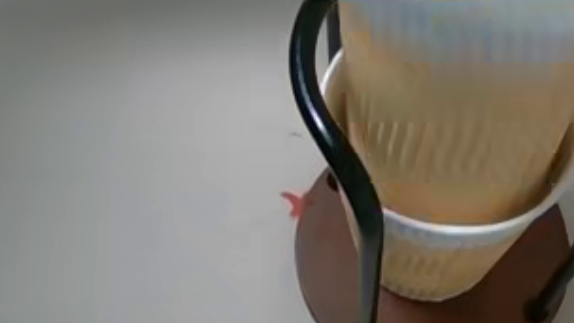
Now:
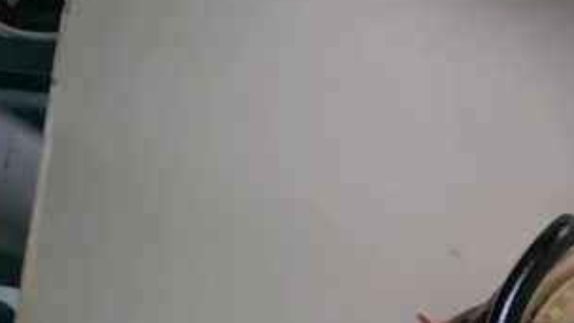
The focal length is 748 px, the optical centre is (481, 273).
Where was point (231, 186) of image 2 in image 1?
[71, 151]
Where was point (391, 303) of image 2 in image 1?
[254, 193]
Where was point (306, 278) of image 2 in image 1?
[171, 201]
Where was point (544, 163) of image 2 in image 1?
hidden
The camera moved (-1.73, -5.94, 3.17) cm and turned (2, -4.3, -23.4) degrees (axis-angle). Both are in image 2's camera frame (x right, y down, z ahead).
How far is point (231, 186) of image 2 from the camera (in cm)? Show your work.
Same point in image 1: (71, 151)
Lens distortion: small
Without the rotation = (71, 151) rotated by (-2, 4.3, 23.4) degrees = (215, 46)
Disparity in y = 46 - 186 = -140 px
Pixels from centre = 46 - 273 = -227 px
Depth = (focal length * move down - pixels from centre * move ahead) / disparity = (748 * (-5.94) - (-227) * 3.17) / (-140) = (-4443.12 - (-719.59)) / (-140) = -3723.53 / (-140) = 26.6 cm
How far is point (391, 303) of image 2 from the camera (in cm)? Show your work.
Same point in image 1: (254, 193)
Lens distortion: small
Without the rotation = (254, 193) rotated by (-2, 4.3, 23.4) degrees = (357, 149)
Disparity in y = 149 - 303 = -154 px
Pixels from centre = 149 - 273 = -124 px
Depth = (focal length * move down - pixels from centre * move ahead) / disparity = (748 * (-5.94) - (-124) * 3.17) / (-154) = (-4443.12 - (-393.08)) / (-154) = -4050.04 / (-154) = 26.3 cm
